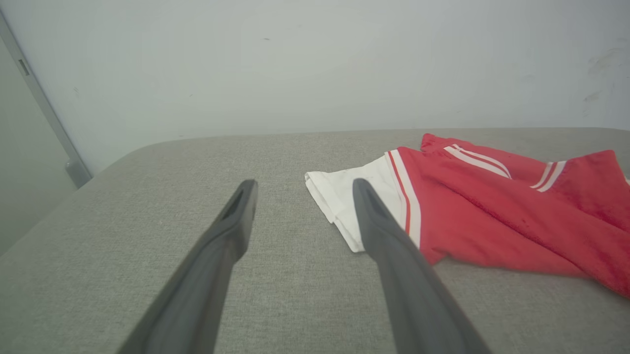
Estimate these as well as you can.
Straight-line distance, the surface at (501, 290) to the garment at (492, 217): 71mm.
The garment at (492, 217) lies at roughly 233mm from the camera.
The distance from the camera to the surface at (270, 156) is 388mm.
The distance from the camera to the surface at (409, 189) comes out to 281mm.
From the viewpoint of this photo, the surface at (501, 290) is 190mm away.
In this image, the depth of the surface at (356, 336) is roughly 172mm.
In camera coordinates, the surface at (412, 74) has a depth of 578mm.
